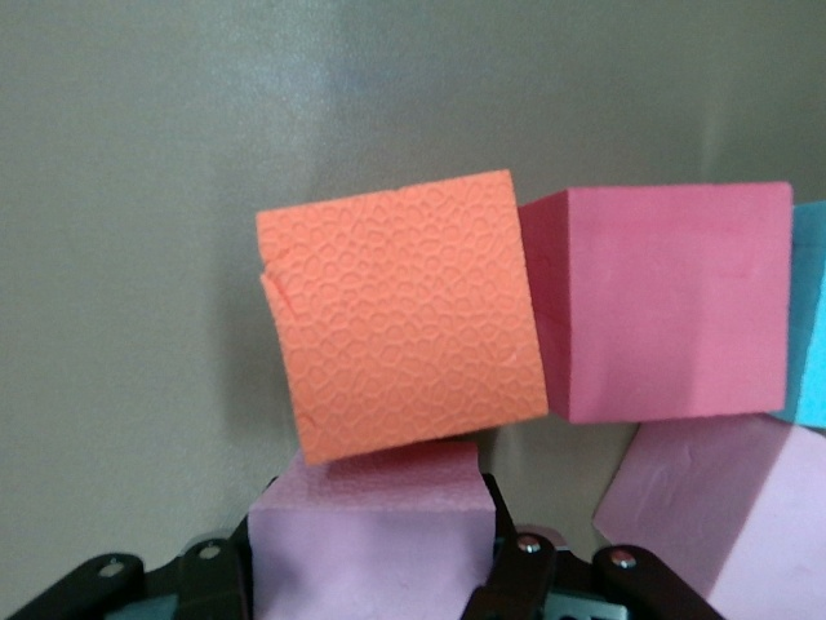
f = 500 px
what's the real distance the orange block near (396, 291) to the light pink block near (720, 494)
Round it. Approximately 11 centimetres.
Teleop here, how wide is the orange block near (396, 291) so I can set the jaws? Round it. Approximately 6 centimetres.
